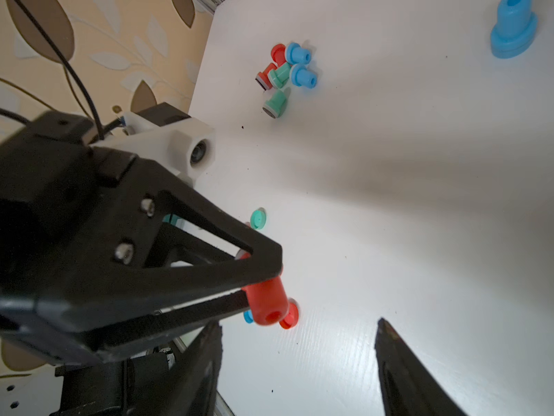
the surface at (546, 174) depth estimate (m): 0.137
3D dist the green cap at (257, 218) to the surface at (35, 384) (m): 0.628
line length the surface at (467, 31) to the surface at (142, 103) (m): 0.667
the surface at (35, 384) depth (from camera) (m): 0.554
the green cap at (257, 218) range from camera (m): 0.334
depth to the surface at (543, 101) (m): 0.143
